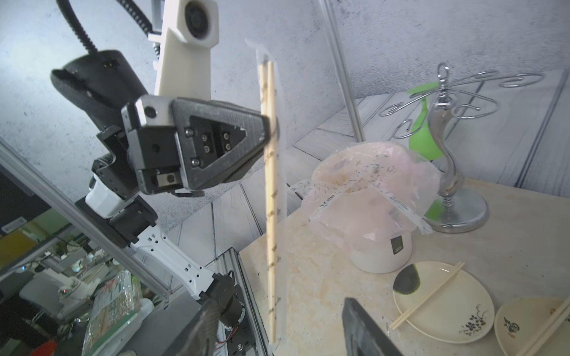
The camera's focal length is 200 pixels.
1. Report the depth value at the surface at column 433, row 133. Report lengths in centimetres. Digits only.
43.0
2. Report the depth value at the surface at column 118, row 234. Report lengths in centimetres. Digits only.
39.0
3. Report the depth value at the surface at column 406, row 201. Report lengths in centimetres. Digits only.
33.6
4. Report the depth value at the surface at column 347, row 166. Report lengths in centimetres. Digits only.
49.0
